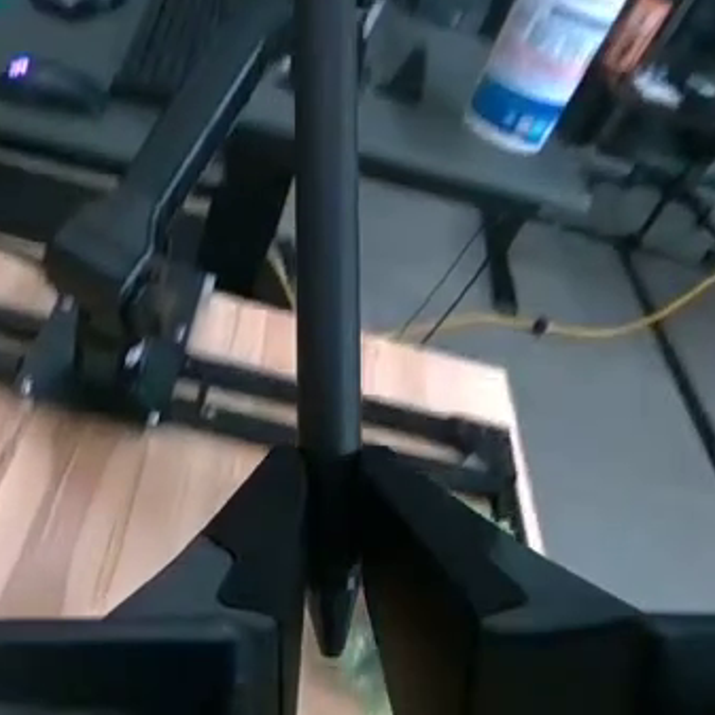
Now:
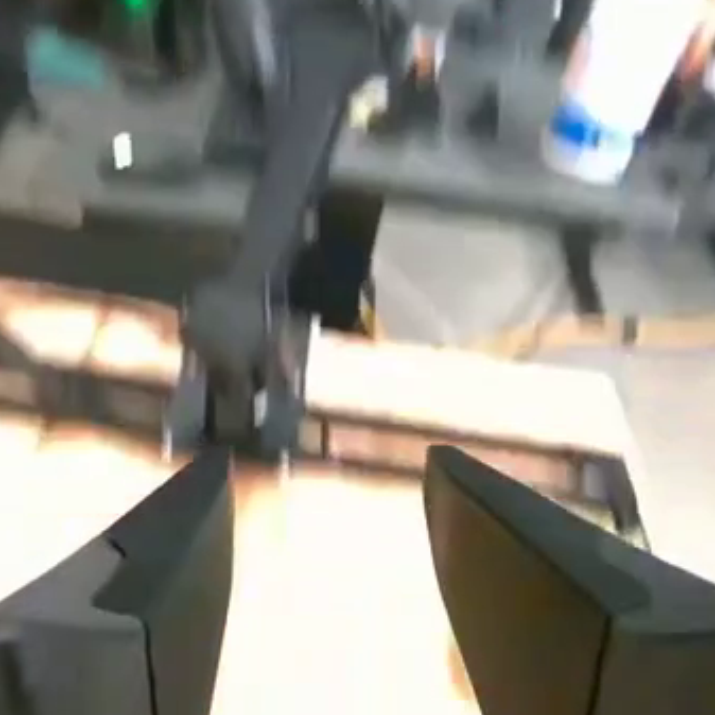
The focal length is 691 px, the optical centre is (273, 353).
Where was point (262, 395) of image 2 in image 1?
[137, 349]
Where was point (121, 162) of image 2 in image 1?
[14, 79]
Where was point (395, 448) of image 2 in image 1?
[278, 419]
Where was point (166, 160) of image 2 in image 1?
[70, 87]
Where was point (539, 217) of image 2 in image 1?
[454, 194]
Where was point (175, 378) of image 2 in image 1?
[43, 322]
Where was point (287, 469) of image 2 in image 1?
[155, 431]
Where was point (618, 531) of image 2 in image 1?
[494, 515]
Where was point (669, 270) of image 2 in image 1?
[582, 273]
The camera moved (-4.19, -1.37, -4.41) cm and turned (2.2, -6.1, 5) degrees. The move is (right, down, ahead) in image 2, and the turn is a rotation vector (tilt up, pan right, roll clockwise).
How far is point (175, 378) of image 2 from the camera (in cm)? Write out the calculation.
Match in image 1: (43, 322)
Lens distortion: small
With the camera's turn undone = (43, 322) rotated by (-2.2, 6.1, -5) degrees = (122, 365)
Parallax in x = 122 - 175 = -53 px
Pixels from centre = 122 - 273 = -151 px
Depth = (focal length * move right - pixels from centre * move ahead) / parallax = (691 * (-4.19) - (-151) * (-4.41)) / (-53) = (-2895.29 - 665.91) / (-53) = -3561.2 / (-53) = 67.2 cm
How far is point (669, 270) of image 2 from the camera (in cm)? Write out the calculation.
Match in image 1: (582, 273)
Lens distortion: small
With the camera's turn undone = (582, 273) rotated by (-2.2, 6.1, -5) degrees = (666, 265)
Parallax in y = 265 - 270 = -5 px, too small to triangulate
Depth: about 263.2 cm
